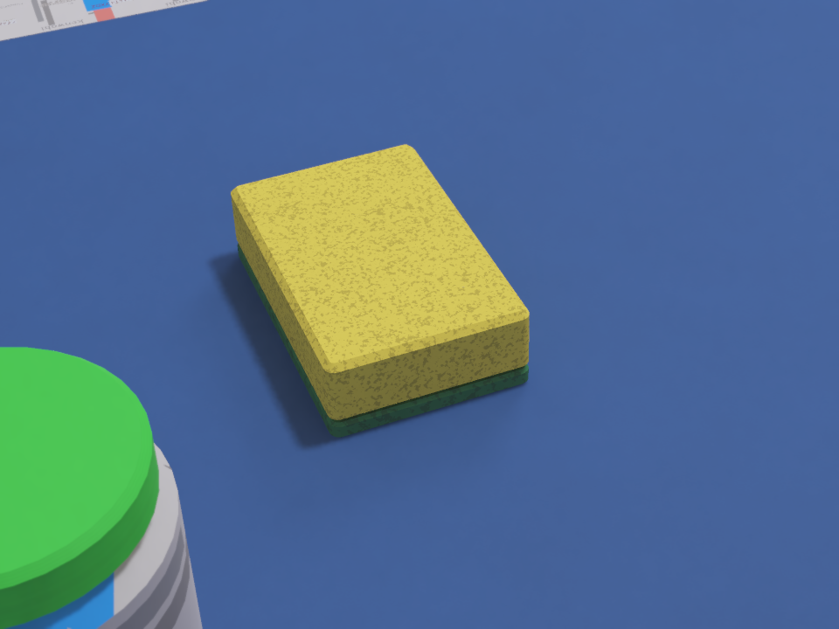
Tell me the distance from the viewpoint to the spot at pixel (649, 444). In cm, please. Roughly is fine. Leave out the unit. -> 48
Work out how far the spot at pixel (439, 390) is from the spot at pixel (381, 383). In cm, please. Roughly is fine. Leave out the unit. -> 2
What is the distance between the camera and the sponge @ (379, 289)? In cm, please. Roughly is fine. Leave out the unit. -> 50
Say the depth of the spot at pixel (329, 101). In cm, please. Roughly is fine. Leave out the unit. -> 63
distance from camera to the spot at pixel (439, 390)? In cm, please. Roughly is fine. Leave out the unit. -> 49
Length of the straight line joining the spot at pixel (348, 498) and the sponge @ (379, 289)? In cm, please. Roughly is fine. Leave out the unit. -> 7
Does the spot at pixel (381, 383) lie beyond 67 cm of the camera? -> No
